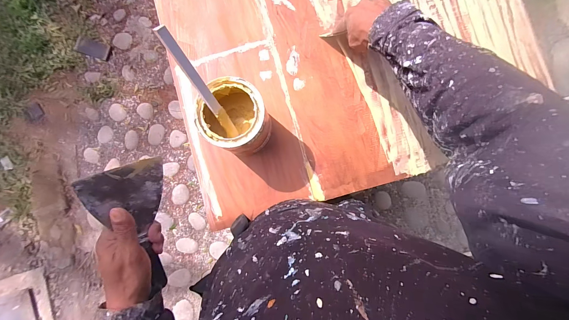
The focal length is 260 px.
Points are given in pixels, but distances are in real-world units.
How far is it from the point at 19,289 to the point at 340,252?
206.2 cm

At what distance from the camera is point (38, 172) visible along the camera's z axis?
1.557 meters

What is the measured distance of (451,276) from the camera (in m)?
0.162

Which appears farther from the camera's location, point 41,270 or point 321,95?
point 41,270

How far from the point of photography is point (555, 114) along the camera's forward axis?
220 mm

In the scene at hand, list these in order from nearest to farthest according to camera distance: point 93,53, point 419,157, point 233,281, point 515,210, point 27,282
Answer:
point 515,210 → point 233,281 → point 419,157 → point 27,282 → point 93,53

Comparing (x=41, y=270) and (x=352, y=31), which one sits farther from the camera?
(x=41, y=270)

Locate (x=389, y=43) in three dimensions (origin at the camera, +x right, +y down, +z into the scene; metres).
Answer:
(0.148, -0.165, 0.363)

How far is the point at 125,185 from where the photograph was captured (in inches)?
12.85

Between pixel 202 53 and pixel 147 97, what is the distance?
127.3 cm

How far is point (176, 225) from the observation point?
147.6cm

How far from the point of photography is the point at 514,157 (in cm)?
22.4

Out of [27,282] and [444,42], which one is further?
[27,282]

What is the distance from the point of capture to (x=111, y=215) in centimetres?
30.7

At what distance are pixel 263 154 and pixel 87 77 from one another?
1768 millimetres

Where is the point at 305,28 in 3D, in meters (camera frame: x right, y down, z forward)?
(0.043, -0.274, 0.535)

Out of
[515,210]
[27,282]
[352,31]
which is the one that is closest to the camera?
[515,210]

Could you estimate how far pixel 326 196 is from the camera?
0.504m

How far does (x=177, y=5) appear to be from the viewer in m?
0.558

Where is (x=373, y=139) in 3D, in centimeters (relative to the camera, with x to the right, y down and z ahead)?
(17.7, -4.2, 51.0)

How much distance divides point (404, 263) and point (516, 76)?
22.7 cm

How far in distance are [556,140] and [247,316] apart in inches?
11.51

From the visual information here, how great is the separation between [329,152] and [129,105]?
1.551 m
